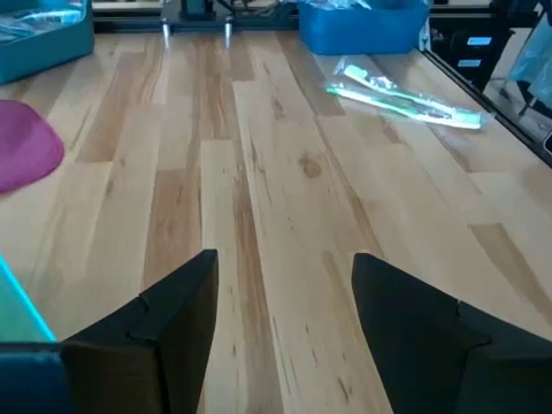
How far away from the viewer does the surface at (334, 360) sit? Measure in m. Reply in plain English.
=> Around 0.232 m.
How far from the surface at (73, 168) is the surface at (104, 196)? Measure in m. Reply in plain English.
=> They're about 0.059 m apart.
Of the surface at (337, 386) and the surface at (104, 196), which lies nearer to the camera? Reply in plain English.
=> The surface at (337, 386) is closest.
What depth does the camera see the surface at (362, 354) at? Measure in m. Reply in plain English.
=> About 0.237 m.
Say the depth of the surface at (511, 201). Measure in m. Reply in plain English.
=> The depth is 0.358 m.
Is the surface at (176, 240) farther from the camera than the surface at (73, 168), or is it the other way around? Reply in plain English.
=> The surface at (73, 168), it's more distant.
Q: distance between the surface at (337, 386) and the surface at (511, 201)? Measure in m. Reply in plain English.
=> Best guess: 0.254 m.
